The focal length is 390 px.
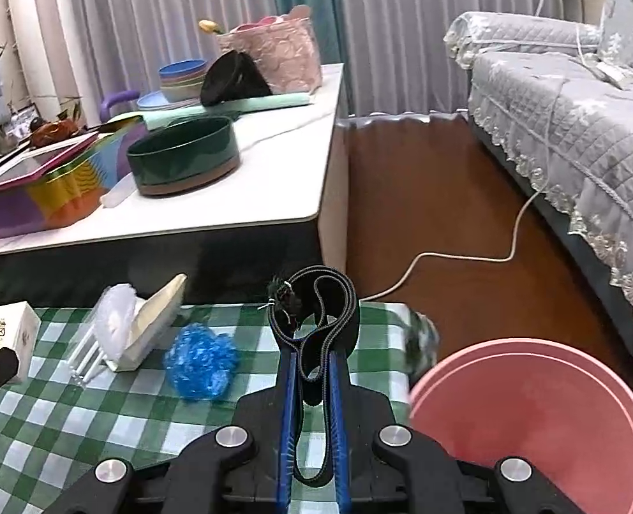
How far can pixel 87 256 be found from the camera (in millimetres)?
393

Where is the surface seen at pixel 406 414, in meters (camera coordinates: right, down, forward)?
(0.069, 0.119, 0.276)

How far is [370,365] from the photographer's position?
1.053 feet

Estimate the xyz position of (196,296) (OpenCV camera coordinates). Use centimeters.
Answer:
(-13.0, 4.3, 40.8)

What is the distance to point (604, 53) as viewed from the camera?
1.164m

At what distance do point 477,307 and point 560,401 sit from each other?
0.442 meters

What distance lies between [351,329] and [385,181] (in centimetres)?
129.5

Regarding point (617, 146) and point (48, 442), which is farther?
point (617, 146)

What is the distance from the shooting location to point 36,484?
0.235 metres

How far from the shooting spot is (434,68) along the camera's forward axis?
6.140 feet

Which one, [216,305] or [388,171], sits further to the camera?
[388,171]

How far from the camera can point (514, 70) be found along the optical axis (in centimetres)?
98.5

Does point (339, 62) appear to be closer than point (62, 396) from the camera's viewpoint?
No

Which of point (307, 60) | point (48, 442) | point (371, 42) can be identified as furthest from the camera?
point (371, 42)

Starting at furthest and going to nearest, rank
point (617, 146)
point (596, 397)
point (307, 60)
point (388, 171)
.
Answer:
point (388, 171) > point (307, 60) > point (617, 146) > point (596, 397)

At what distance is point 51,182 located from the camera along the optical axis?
38.6cm

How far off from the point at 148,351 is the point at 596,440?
0.467m

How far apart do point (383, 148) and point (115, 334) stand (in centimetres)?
154.3

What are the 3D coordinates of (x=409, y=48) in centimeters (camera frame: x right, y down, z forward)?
(49.2, -110.4, 182.8)

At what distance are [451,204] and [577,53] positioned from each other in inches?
38.91

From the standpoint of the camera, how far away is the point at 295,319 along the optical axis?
0.135 metres

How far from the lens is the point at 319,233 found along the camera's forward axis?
0.361 meters

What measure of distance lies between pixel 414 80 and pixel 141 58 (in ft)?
5.106
